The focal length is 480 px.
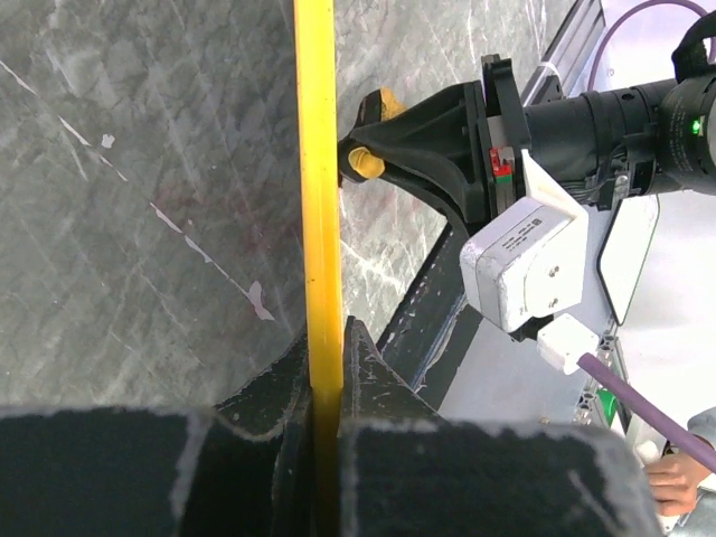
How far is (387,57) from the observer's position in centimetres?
38.7

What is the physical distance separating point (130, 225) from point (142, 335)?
2.44 inches

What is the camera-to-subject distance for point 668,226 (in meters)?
1.33

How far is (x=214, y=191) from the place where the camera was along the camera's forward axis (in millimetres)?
294

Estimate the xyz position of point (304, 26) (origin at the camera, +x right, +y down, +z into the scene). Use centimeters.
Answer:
(-0.9, -3.9, 7.8)

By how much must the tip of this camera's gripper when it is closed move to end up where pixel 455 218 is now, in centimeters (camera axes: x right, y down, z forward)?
(5.9, -4.6, 11.9)

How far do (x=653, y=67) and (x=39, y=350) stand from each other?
2.729ft

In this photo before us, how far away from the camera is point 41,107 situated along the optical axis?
0.740 feet

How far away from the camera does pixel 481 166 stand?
233 millimetres

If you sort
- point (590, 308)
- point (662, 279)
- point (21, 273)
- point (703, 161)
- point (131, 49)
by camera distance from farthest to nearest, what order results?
point (662, 279) > point (590, 308) > point (131, 49) > point (21, 273) > point (703, 161)

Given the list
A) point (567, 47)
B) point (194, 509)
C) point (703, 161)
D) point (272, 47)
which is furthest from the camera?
point (567, 47)

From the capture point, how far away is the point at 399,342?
43.9 cm

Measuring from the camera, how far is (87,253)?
0.811 ft

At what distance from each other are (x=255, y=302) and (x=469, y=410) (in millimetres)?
321

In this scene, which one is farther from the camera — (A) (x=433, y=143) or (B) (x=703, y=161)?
(A) (x=433, y=143)

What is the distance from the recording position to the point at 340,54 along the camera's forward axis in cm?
35.1

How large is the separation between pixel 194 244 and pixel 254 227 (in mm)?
43

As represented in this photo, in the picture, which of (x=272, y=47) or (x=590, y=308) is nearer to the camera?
(x=272, y=47)

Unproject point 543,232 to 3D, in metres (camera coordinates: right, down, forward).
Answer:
(0.071, -0.014, 0.183)

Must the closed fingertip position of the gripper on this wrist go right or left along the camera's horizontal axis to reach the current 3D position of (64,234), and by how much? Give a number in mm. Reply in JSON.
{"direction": "left", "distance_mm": 140}

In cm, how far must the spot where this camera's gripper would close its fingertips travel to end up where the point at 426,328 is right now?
32.8

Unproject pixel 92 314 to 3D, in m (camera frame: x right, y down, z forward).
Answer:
(-0.139, 0.024, 0.252)

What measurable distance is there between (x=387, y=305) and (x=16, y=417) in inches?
15.44

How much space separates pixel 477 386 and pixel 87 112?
18.13 inches

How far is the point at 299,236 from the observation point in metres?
0.34

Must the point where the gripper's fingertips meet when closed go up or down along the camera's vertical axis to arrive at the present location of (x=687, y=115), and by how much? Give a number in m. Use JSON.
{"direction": "up", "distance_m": 0.077}

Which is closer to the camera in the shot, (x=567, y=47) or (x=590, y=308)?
(x=567, y=47)
